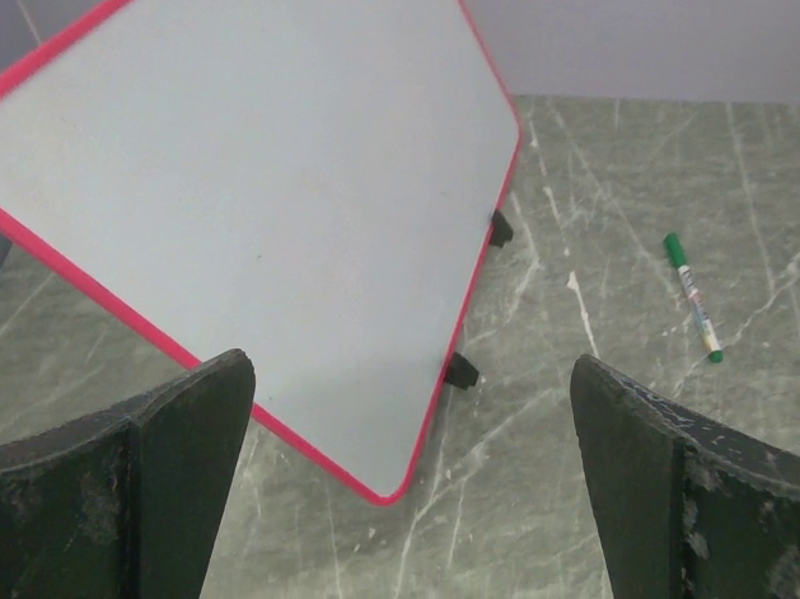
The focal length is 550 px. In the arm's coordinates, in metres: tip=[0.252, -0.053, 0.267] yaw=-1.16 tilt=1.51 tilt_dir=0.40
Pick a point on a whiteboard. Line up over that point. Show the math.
Whiteboard: at (237, 153)
Spot straight below the gripper: (377, 554)
Error right in the picture ≈ -0.088 m
Error up in the picture ≈ 0.151 m
Picture right, in the arm's axes = (cos(yaw), sin(yaw)) = (cos(-1.16), sin(-1.16)) = (0.399, -0.917)
Picture up, in the arm's axes = (-sin(yaw), cos(yaw)) = (0.917, 0.399)
Move = error right * picture right + error up * picture up = -0.088 * (0.399, -0.917) + 0.151 * (0.917, 0.399) = (0.103, 0.141) m
Target = tip + move = (0.252, -0.053) + (0.103, 0.141) = (0.355, 0.088) m
Distance to move = sqrt(0.103^2 + 0.141^2) = 0.175 m
Lined up before the move (within 0.02 m)? 0.175 >= 0.02, so no
